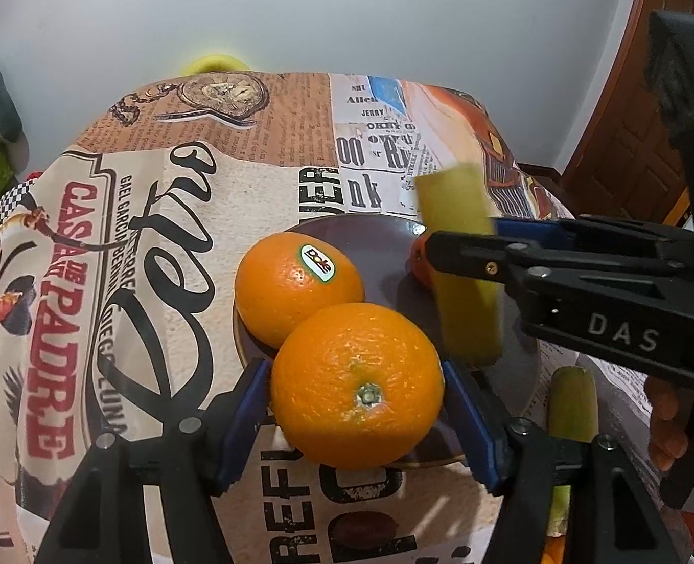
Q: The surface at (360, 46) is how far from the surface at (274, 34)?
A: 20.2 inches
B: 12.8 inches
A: B: 12.8 inches
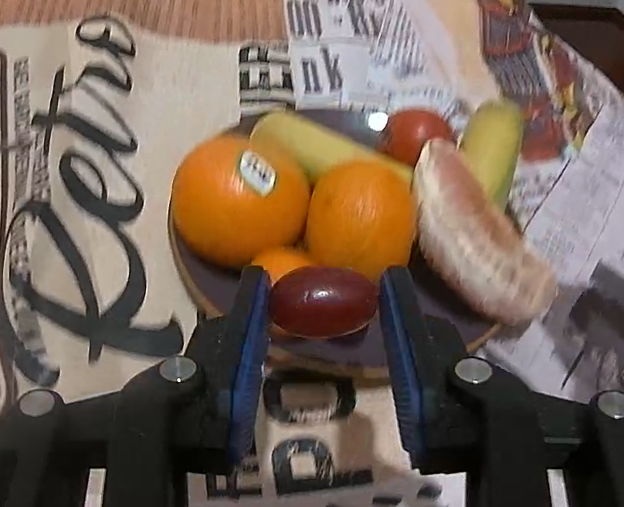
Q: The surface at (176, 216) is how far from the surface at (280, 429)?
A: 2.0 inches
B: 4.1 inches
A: B: 4.1 inches
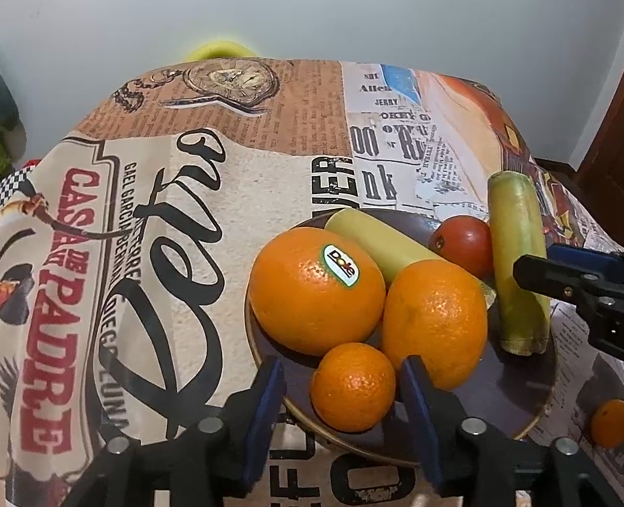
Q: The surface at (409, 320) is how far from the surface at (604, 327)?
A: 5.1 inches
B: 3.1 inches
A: B: 3.1 inches
